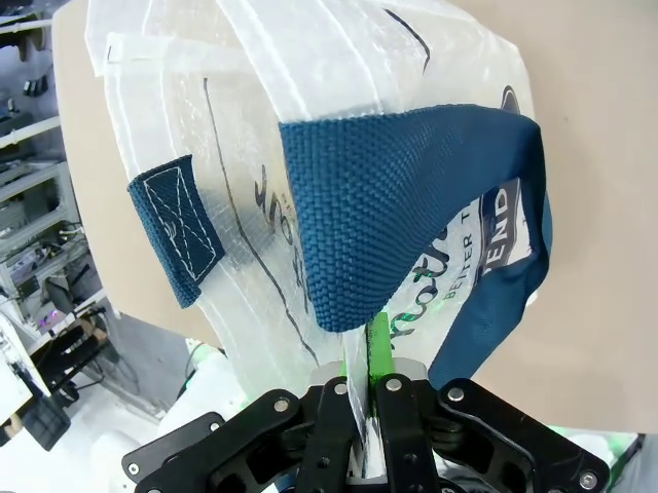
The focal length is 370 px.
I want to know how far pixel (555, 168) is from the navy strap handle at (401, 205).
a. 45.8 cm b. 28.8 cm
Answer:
b
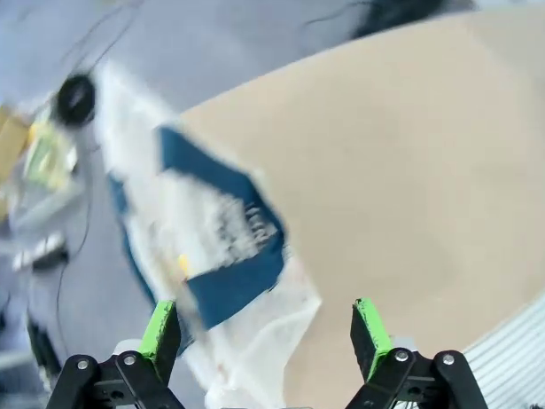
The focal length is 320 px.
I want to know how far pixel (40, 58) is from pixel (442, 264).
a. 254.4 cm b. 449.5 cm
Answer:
a
